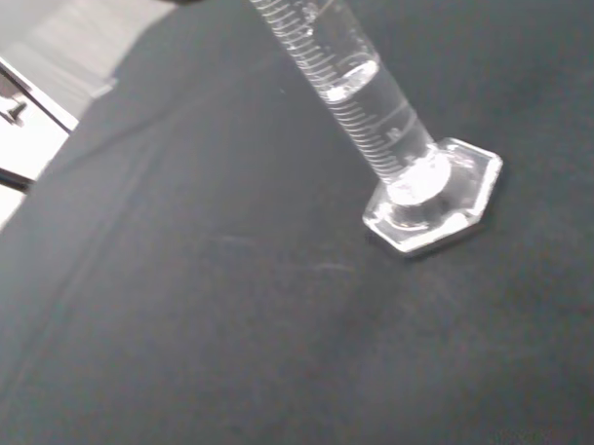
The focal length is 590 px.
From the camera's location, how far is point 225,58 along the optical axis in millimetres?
571

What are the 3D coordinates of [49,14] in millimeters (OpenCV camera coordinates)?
(-658, -556, 1614)

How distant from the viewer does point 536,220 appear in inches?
8.66

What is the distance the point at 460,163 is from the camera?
0.824 feet

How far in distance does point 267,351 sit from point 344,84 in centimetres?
12.0

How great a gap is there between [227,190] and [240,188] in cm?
1.2

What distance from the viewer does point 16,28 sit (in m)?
1.65

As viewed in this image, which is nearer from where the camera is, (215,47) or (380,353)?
(380,353)

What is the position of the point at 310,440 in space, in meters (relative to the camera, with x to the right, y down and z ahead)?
(0.005, 0.079, 0.215)

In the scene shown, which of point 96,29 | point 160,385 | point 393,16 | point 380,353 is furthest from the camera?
point 96,29

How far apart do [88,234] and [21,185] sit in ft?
0.92

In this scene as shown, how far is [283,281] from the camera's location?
28.8cm

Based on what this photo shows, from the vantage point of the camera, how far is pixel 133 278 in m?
0.39

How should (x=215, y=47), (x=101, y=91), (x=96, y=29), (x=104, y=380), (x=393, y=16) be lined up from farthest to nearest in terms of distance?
(x=96, y=29) → (x=101, y=91) → (x=215, y=47) → (x=393, y=16) → (x=104, y=380)

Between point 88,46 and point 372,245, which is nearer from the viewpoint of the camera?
point 372,245

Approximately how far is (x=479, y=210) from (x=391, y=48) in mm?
181

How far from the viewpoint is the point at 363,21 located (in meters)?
0.43

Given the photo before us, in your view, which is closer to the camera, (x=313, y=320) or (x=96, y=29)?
(x=313, y=320)

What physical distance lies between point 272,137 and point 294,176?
6.2 centimetres

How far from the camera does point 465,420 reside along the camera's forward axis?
185 mm

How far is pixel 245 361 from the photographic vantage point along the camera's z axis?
0.27 m

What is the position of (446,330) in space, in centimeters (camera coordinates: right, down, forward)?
(5.3, 3.9, 21.2)

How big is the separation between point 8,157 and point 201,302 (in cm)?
234.2
